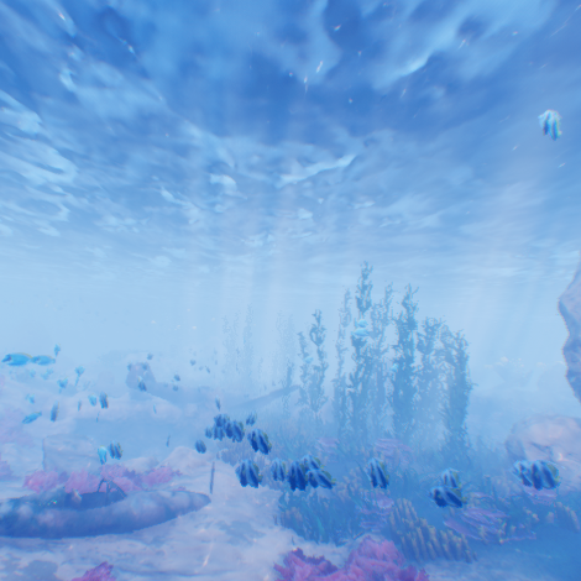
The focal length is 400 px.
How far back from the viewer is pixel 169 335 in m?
66.6

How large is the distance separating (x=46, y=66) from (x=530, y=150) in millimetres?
16317

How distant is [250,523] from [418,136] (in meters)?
13.9

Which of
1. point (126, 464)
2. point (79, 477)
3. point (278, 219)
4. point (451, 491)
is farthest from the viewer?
point (278, 219)

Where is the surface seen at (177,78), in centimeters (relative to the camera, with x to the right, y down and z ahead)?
(-340, -617, 1190)

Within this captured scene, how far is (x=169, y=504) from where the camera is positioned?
10633mm

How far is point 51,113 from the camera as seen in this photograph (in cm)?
1372

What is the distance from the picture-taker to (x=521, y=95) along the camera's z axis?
12.6 metres

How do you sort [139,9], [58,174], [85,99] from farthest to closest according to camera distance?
[58,174], [85,99], [139,9]

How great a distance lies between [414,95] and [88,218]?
2177 centimetres

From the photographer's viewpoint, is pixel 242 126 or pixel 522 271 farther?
pixel 522 271

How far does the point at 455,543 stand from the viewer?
9.25 meters

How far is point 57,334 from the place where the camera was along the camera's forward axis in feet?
189

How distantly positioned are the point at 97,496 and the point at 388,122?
14549mm

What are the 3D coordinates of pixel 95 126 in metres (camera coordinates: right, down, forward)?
(-7.29, -6.02, 14.56)

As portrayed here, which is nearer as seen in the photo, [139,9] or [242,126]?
[139,9]

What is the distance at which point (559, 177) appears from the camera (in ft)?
58.7

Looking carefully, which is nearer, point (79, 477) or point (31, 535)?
point (31, 535)

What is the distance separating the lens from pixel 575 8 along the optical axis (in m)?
9.66

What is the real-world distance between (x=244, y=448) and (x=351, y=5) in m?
14.3

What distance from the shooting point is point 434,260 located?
110 feet

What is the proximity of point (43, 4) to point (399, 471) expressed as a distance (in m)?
15.8

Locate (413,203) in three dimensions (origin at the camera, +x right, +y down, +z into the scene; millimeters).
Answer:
(6084, -4291, 21289)
